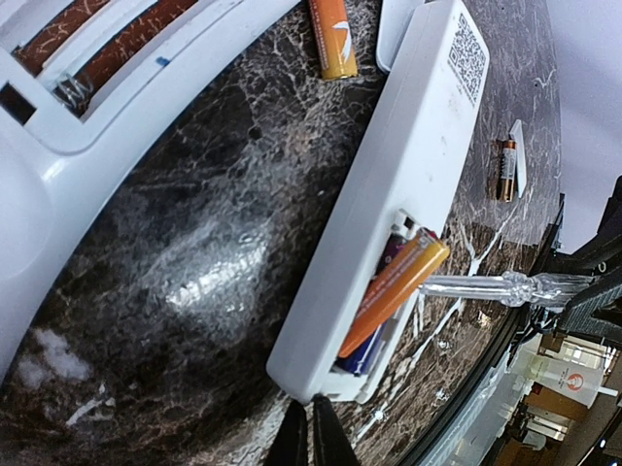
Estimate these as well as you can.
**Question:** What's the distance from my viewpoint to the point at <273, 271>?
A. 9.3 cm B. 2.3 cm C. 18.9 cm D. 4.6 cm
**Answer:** A. 9.3 cm

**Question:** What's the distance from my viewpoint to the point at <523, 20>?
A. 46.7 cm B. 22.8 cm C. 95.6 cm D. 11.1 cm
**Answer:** B. 22.8 cm

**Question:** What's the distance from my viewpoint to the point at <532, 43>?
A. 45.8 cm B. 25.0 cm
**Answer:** B. 25.0 cm

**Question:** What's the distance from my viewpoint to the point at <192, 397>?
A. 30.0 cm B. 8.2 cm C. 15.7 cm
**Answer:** B. 8.2 cm

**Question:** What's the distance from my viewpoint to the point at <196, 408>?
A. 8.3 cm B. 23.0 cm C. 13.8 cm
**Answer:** A. 8.3 cm

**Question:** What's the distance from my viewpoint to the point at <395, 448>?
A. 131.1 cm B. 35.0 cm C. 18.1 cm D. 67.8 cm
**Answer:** C. 18.1 cm

